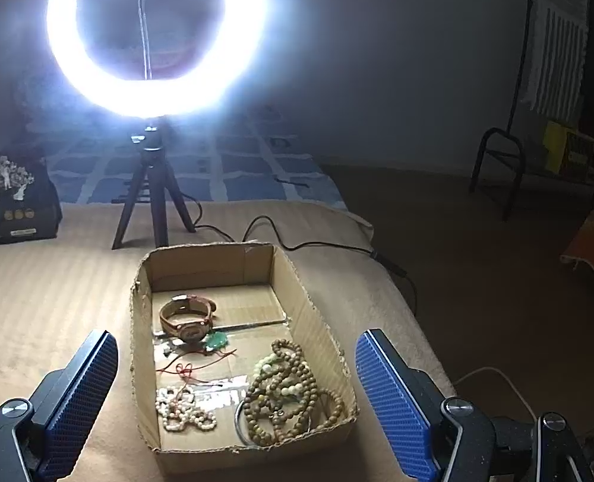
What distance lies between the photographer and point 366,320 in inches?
17.73

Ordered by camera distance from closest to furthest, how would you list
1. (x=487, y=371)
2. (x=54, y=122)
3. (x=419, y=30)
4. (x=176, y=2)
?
(x=176, y=2)
(x=487, y=371)
(x=54, y=122)
(x=419, y=30)

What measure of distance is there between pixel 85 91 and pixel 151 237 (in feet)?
0.833

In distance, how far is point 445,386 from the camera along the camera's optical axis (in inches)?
14.91

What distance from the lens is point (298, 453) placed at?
265mm

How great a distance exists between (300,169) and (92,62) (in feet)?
2.003

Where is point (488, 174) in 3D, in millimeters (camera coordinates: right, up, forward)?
(1122, 368, 1888)

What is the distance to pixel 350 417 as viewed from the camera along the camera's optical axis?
259 millimetres

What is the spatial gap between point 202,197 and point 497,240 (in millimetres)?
1286

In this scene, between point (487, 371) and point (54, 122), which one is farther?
point (54, 122)

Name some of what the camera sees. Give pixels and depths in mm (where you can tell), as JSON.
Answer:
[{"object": "pale bead bracelet", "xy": [181, 411]}, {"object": "open cardboard box", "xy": [313, 316], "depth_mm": 368}, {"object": "brown watch", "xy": [188, 316]}, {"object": "cable", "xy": [303, 245]}, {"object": "small tripod", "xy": [157, 200], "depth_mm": 448}]

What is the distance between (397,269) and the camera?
59.0cm

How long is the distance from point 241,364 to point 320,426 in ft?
0.382

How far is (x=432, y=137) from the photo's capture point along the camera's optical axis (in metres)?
1.870

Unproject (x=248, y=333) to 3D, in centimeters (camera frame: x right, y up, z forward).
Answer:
(-5.3, -10.4, 40.1)

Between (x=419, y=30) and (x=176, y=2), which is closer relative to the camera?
(x=176, y=2)

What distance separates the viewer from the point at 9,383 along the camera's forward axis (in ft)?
0.892

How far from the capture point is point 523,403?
2.378 feet
